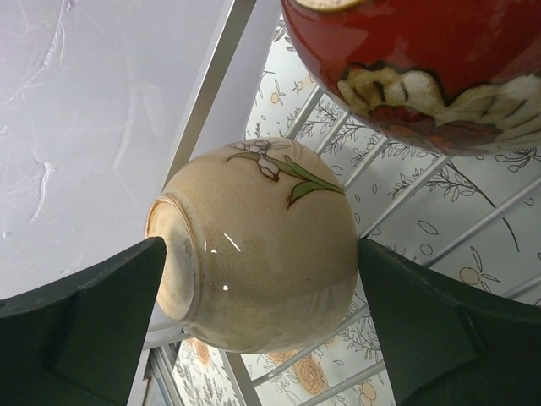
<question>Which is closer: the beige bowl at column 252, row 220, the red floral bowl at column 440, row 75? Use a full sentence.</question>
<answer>In this photo, of the beige bowl at column 252, row 220 and the red floral bowl at column 440, row 75, the one closer to the camera is the red floral bowl.</answer>
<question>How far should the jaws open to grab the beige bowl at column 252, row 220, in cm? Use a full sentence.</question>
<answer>The width of the beige bowl at column 252, row 220 is 8.4 centimetres.</answer>
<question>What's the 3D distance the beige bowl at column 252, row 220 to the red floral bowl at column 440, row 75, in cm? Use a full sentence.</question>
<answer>The straight-line distance between the beige bowl at column 252, row 220 and the red floral bowl at column 440, row 75 is 7.8 centimetres.</answer>
